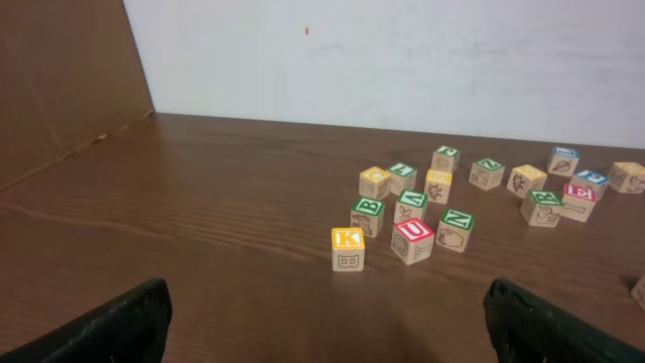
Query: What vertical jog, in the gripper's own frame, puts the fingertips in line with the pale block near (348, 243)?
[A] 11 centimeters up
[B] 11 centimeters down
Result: B
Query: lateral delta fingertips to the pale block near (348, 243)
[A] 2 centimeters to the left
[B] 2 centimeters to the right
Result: B
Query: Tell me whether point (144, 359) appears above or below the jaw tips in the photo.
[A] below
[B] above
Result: A
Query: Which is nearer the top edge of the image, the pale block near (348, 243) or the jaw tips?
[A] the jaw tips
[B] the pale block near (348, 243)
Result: B
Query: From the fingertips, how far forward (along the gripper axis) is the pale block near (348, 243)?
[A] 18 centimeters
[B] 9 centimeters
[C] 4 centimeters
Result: A
